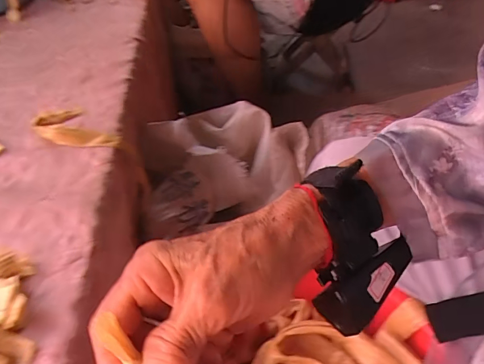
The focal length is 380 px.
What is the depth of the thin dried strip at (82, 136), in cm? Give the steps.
Edge pixels: (38, 134), (119, 135)
True span ≈ 10.2 cm
Span in pixels = √((119 − 38)² + (135 − 134)²) = 81 px
Distance = focal length × true span ÷ span in pixels = 380 × 10.2 ÷ 81 = 47.9 cm
